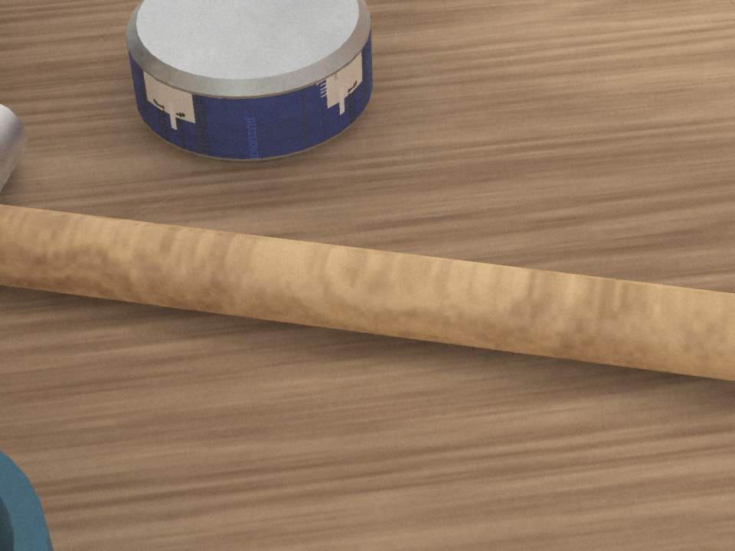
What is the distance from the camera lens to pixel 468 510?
411 millimetres

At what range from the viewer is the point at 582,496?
1.356 ft

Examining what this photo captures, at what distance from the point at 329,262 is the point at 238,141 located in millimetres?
83

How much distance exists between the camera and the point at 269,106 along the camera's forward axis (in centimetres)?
50.3

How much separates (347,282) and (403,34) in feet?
0.540

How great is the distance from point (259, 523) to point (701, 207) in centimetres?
18.8

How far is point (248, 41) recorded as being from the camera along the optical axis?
0.516 metres

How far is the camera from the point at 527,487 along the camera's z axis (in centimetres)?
41.6

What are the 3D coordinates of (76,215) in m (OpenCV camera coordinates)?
(-0.089, -0.018, 0.468)

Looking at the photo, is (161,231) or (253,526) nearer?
(253,526)

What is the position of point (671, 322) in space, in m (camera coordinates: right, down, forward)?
(0.085, 0.013, 0.429)

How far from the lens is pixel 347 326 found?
1.479ft

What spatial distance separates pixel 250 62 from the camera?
50.7cm

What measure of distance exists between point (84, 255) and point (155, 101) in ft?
0.264

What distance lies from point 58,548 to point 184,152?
170mm

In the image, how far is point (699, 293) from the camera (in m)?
0.435

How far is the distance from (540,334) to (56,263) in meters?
0.146

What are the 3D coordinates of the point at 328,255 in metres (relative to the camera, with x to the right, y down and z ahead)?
(-0.012, -0.006, 0.449)

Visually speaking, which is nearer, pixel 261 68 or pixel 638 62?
pixel 261 68

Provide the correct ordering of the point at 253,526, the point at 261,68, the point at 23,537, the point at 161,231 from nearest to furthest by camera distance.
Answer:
the point at 23,537 < the point at 253,526 < the point at 161,231 < the point at 261,68

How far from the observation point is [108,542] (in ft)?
1.331

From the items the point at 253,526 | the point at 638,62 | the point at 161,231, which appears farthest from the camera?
the point at 638,62

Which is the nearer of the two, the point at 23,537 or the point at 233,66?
the point at 23,537
